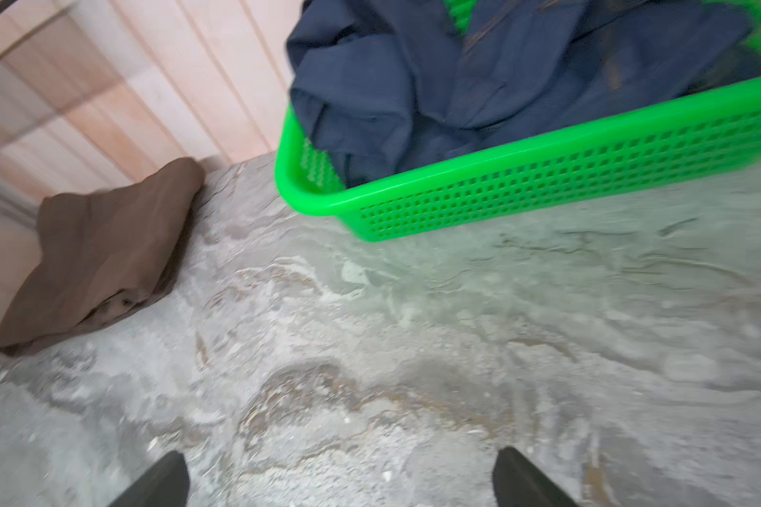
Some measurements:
To line the gripper up with the green basket seen at 699,135 in its own frame, it must move 75 mm up.
Counting only the direction the gripper points, the green basket seen at 699,135 is ahead of the jaw tips by 134 mm.
Compared with the jaws, the green basket seen at 699,135 is off to the right.
